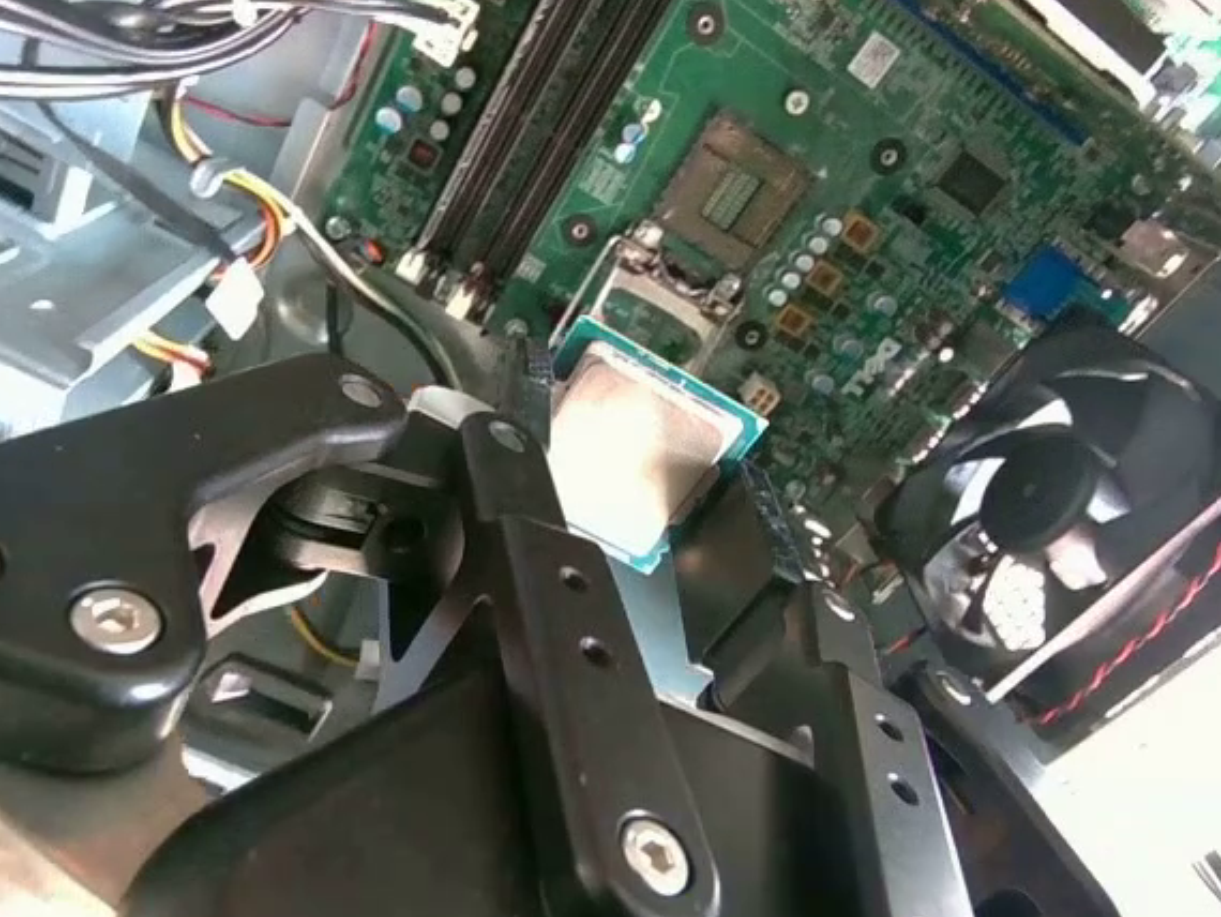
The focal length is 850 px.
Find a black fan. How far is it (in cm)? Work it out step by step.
Pixel: (1048, 523)
Opposite edges: (927, 617), (1173, 372)
Span in pixels = √((1173 − 927)² + (617 − 372)²) = 347 px
Real span ≈ 9.2 cm
Distance = focal length × real span / span in pixels = 850 × 9.2 / 347 = 22.5 cm
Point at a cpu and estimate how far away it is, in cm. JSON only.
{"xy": [628, 446], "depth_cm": 14.9}
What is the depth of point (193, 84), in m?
0.285
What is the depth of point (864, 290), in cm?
30.6
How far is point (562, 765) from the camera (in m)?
0.068
